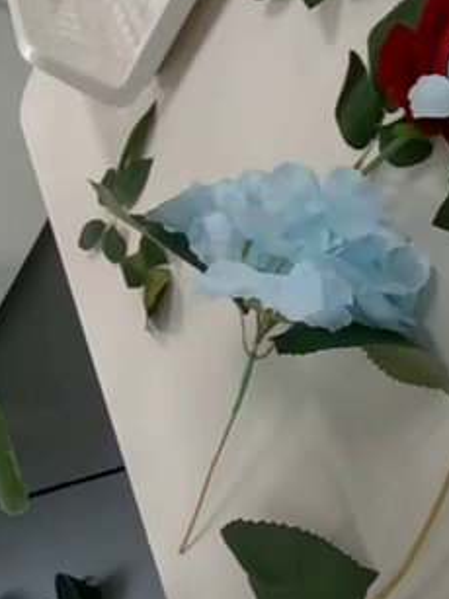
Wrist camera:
In this picture, how far from the camera is point [338, 447]? Answer in cm.
Approximately 44 centimetres.
How much is the distance from point [36, 486] to point [155, 198]? Answer in cm.
Approximately 227 centimetres.
From the camera, how far is point [53, 49]? Answer in cm.
Approximately 73 centimetres.
How far away does point [36, 486] sit from the point where this was shot? Answer in cm.
Approximately 276 centimetres.
Report the depth value at point [98, 160]. Answer in cm.
Approximately 84 centimetres.
Tell me the distance between the camera and point [155, 198]. Answer in cm.
Approximately 71 centimetres.
